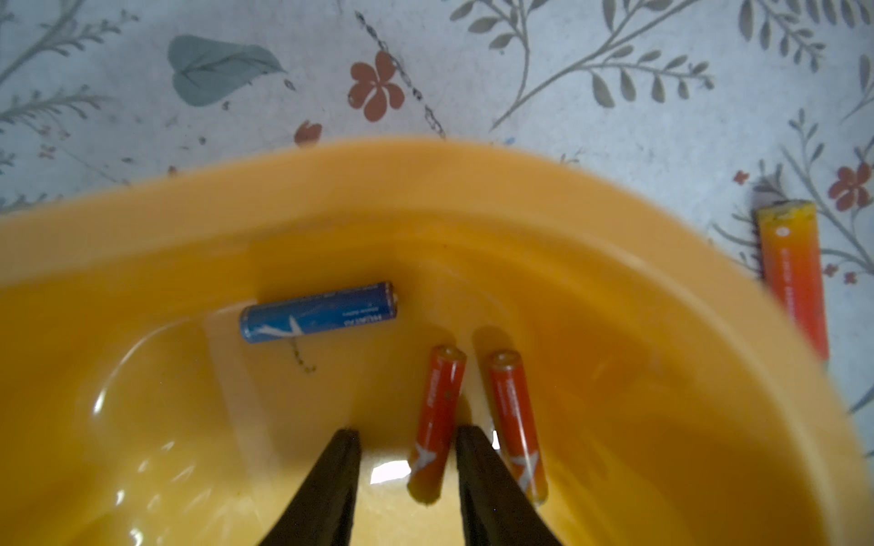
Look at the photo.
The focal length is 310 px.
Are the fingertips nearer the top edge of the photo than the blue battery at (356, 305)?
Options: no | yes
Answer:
no
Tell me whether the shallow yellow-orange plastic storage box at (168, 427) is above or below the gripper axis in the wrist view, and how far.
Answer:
0.3 inches up.
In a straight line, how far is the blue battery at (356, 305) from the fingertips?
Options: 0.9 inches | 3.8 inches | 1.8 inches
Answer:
1.8 inches
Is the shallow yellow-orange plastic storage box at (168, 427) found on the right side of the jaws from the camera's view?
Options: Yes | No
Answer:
No
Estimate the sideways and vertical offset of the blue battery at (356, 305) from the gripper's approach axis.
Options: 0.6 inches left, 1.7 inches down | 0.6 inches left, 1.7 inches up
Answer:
0.6 inches left, 1.7 inches up
